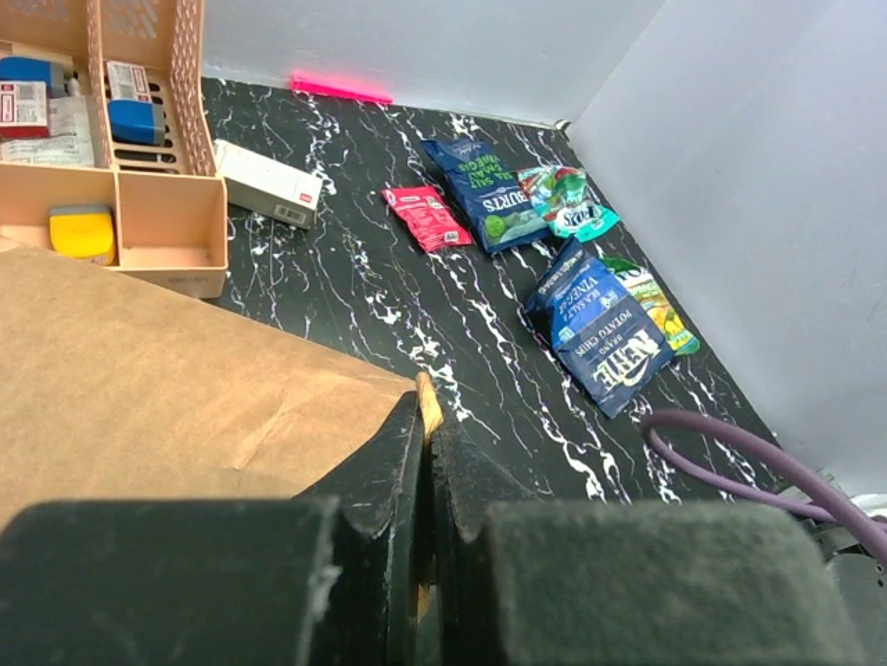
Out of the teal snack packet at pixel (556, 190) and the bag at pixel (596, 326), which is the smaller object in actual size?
The teal snack packet.
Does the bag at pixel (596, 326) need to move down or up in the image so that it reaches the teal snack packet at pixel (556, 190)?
Up.
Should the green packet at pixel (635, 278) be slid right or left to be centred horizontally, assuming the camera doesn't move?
Left.
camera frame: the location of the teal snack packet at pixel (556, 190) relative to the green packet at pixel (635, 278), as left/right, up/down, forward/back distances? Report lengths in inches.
Left: 3.8 inches; up: 5.4 inches; forward: 2.4 inches.
